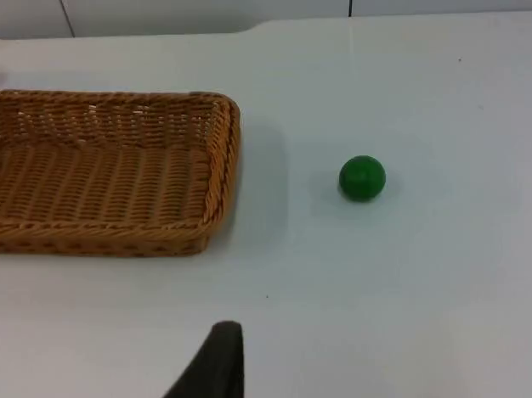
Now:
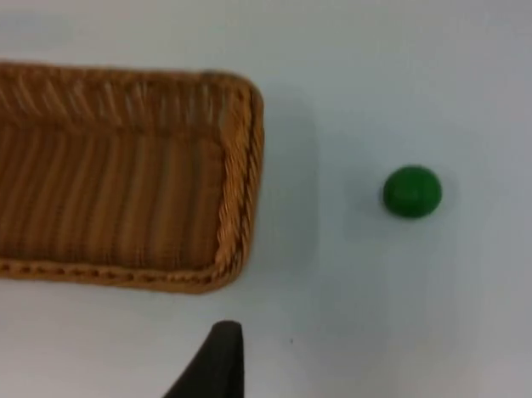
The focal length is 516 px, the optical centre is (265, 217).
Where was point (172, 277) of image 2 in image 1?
[166, 227]
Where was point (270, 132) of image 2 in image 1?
[248, 146]
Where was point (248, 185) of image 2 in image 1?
[228, 164]
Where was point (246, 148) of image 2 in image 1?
[227, 141]
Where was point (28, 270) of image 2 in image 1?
[48, 226]
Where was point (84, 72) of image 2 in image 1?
[98, 96]
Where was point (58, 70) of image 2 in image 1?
[77, 95]
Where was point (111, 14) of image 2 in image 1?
[119, 71]
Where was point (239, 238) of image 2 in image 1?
[220, 199]
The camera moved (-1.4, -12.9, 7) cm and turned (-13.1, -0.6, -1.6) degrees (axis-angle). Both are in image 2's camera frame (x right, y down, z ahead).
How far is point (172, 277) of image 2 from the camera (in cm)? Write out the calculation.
Match in image 1: (166, 227)
Lens distortion: small
With the camera's turn undone = (166, 227) rotated by (13.1, 0.6, 1.6) degrees = (171, 105)
Disparity in y = 105 - 277 = -172 px
Pixels from centre = 105 - 217 = -112 px
Depth = (focal length * move down - pixels from centre * move ahead) / disparity = (516 * (-12.9) - (-112) * 7) / (-172) = (-6656.4 - (-784)) / (-172) = -5872.4 / (-172) = 34.1 cm
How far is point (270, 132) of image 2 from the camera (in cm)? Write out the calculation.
Match in image 1: (248, 146)
Lens distortion: small
With the camera's turn undone = (248, 146) rotated by (13.1, 0.6, 1.6) degrees = (256, 19)
Disparity in y = 19 - 132 = -113 px
Pixels from centre = 19 - 217 = -198 px
Depth = (focal length * move down - pixels from centre * move ahead) / disparity = (516 * (-12.9) - (-198) * 7) / (-113) = (-6656.4 - (-1386)) / (-113) = -5270.4 / (-113) = 46.6 cm
